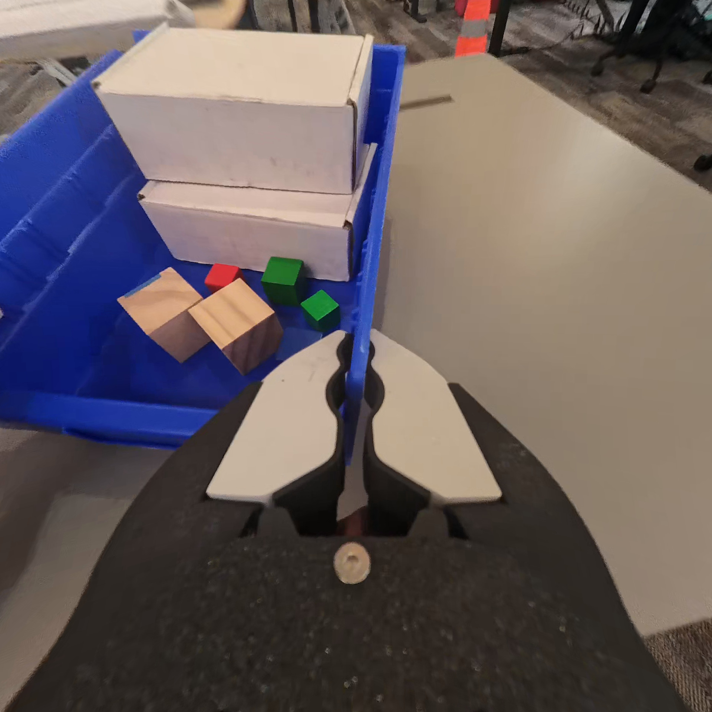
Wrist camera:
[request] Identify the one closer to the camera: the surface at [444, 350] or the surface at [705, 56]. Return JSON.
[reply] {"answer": "surface at [444, 350]"}
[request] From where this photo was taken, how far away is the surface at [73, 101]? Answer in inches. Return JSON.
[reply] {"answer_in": 7.7}
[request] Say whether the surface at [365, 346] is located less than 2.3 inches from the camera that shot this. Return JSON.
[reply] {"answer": false}
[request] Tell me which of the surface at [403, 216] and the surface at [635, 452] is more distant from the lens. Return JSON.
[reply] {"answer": "surface at [403, 216]"}
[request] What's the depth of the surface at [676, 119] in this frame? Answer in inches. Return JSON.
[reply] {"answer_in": 65.3}
